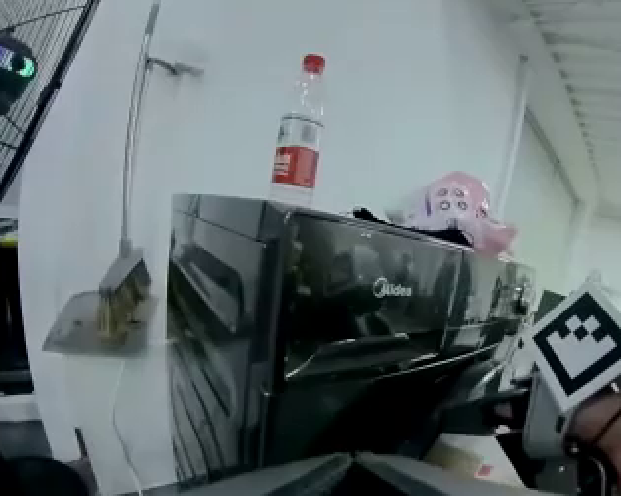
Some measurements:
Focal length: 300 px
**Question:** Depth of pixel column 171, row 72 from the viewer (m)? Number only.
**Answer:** 0.763

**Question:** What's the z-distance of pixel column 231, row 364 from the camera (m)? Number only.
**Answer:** 0.257

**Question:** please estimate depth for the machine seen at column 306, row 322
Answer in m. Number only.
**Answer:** 0.208

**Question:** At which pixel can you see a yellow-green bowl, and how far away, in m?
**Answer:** not in view

